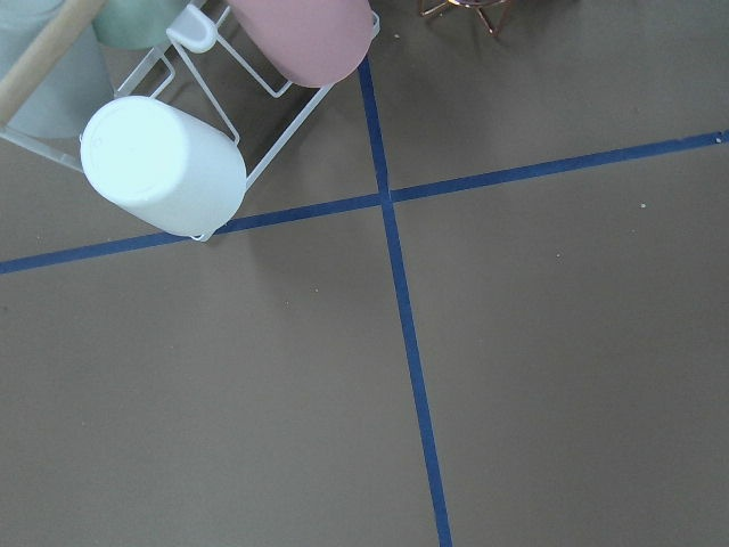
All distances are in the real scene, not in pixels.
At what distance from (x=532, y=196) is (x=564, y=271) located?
0.06m

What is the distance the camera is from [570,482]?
1.360ft

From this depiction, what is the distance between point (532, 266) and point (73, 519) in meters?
0.43

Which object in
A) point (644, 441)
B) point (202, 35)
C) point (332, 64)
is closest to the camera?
point (202, 35)

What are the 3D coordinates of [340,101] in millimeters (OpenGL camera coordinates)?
(-20, 141, -429)

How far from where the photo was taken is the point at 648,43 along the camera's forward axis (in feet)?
1.36

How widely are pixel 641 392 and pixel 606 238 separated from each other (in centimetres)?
12.3

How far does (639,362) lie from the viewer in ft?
1.35

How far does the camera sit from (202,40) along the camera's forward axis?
272 millimetres

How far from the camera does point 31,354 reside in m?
0.44

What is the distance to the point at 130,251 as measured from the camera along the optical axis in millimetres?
436

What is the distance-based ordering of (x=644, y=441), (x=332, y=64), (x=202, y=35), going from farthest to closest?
(x=644, y=441), (x=332, y=64), (x=202, y=35)

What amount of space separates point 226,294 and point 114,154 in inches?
7.08

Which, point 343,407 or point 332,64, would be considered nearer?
point 332,64

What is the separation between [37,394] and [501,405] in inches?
14.98

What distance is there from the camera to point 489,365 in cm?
41.9

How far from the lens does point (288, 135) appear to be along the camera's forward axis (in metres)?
0.42

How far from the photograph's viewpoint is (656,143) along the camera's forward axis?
415 mm

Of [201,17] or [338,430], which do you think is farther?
[338,430]

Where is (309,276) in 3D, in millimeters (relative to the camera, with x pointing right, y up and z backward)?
(-45, 0, -428)

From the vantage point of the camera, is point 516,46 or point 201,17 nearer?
point 201,17

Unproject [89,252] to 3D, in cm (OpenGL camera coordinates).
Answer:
(-22.8, 2.0, -43.8)

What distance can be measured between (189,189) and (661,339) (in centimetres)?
36.2
